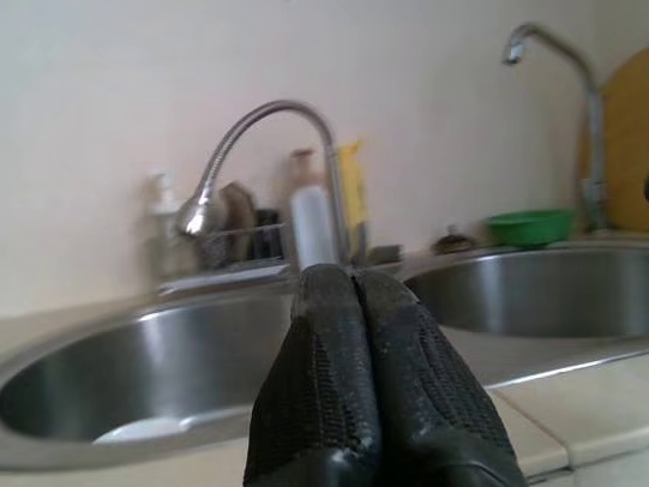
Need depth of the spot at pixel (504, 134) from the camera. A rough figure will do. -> 84 cm
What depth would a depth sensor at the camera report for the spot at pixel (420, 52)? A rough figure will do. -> 81 cm
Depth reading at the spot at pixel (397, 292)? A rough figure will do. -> 8 cm
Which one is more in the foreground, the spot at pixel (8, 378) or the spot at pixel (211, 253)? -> the spot at pixel (8, 378)
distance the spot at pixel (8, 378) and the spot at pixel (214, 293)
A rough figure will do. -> 28 cm
